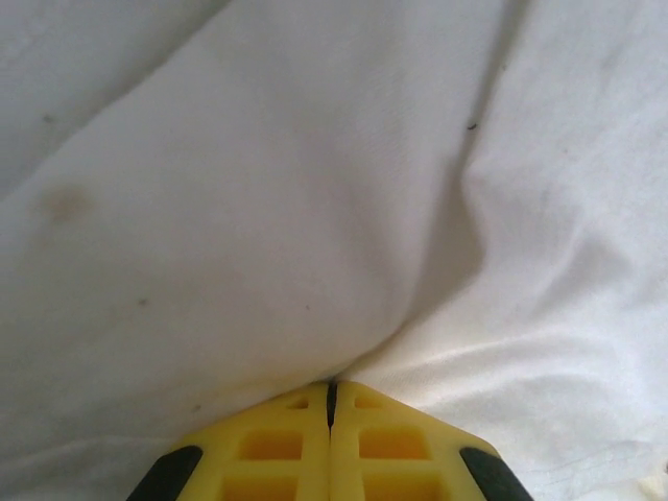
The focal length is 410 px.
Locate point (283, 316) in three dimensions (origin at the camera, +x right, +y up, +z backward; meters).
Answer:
(-0.009, -0.013, -0.082)

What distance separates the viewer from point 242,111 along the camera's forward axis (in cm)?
6.3

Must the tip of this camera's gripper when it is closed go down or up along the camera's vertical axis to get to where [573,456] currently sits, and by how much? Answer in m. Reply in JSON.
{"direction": "down", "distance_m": 0.040}

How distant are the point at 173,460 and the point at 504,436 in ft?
0.35

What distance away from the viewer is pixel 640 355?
139 mm

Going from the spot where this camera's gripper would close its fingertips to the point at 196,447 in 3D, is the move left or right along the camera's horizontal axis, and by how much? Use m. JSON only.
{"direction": "left", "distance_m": 0.021}

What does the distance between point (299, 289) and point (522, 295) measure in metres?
0.06

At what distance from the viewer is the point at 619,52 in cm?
8.5

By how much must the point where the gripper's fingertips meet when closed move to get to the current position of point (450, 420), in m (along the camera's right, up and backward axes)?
(0.034, -0.012, -0.021)

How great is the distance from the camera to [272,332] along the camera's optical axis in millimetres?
83

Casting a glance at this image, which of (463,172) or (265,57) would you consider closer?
(265,57)

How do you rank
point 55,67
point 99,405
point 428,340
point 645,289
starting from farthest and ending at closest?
point 645,289 → point 428,340 → point 99,405 → point 55,67

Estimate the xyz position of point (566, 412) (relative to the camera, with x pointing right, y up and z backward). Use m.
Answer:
(0.079, -0.053, -0.134)

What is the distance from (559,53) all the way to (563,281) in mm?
58

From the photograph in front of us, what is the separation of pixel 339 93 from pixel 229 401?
0.06 m

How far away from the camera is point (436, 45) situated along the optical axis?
0.228ft

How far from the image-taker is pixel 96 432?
7.8 centimetres

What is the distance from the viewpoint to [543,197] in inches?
3.72

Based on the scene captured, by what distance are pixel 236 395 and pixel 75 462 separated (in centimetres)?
3.2

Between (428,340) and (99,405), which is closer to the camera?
(99,405)

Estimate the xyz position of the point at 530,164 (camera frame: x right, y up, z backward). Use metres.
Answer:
(0.044, 0.019, -0.089)

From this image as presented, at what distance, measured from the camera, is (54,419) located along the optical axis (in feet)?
0.24

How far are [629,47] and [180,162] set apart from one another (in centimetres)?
9.3

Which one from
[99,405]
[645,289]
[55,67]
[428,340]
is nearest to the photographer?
[55,67]

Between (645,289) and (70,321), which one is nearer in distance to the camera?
(70,321)

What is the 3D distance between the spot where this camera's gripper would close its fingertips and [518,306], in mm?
54

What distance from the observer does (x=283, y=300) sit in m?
0.08
